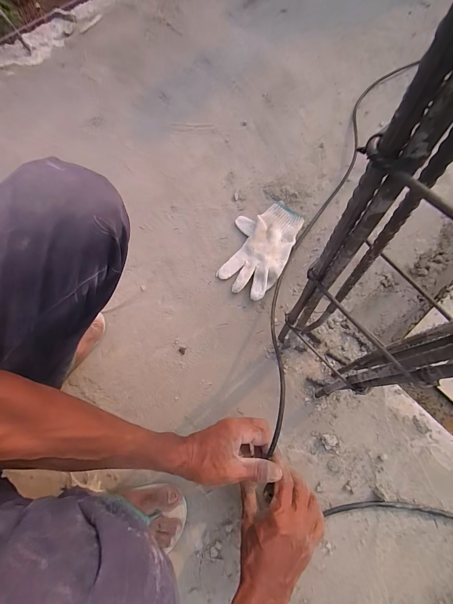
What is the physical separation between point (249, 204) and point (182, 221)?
0.509ft

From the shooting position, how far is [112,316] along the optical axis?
0.621m

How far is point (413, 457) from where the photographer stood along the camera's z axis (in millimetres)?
497

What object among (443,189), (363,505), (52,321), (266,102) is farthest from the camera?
(266,102)

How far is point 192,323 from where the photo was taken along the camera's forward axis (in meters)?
0.603

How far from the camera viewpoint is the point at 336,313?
1.893 feet

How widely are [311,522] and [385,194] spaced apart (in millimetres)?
440

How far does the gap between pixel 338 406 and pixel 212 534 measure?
0.967ft

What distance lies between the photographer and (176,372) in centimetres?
56.9

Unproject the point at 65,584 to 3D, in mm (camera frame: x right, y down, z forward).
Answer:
(-71, 124, 130)

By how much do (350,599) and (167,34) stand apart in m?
1.406

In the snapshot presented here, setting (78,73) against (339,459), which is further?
(78,73)

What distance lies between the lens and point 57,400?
30.4 centimetres

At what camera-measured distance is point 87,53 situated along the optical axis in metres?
0.936

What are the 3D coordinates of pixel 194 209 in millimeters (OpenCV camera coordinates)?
(-72, -210, 672)

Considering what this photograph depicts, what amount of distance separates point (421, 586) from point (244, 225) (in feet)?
2.192

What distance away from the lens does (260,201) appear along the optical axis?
659mm

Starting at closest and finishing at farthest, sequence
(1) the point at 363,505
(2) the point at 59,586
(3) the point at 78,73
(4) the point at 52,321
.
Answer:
(2) the point at 59,586 → (4) the point at 52,321 → (1) the point at 363,505 → (3) the point at 78,73

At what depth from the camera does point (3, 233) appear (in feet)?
0.825

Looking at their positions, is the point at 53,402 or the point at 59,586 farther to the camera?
the point at 53,402

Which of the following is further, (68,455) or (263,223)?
(263,223)

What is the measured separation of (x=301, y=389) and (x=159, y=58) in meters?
0.998

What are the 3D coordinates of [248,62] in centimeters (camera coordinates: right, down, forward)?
(5.9, -64.9, 80.2)
